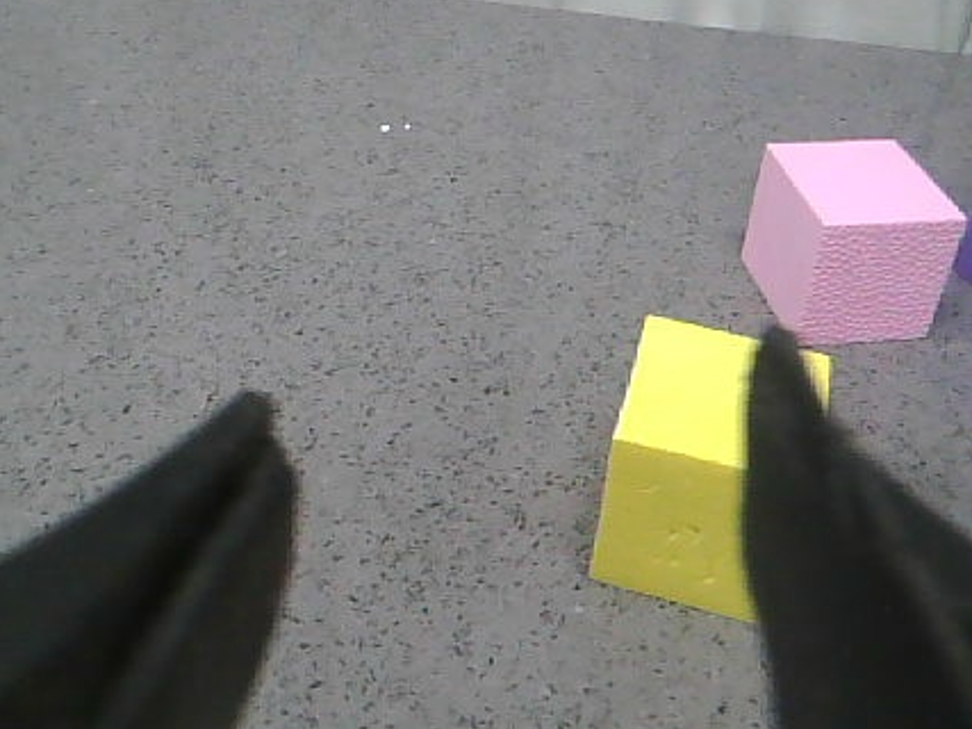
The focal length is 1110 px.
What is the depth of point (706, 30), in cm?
71.7
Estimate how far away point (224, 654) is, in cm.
9.5
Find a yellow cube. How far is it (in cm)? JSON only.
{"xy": [668, 541], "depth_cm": 33.3}
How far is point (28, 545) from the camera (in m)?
0.081
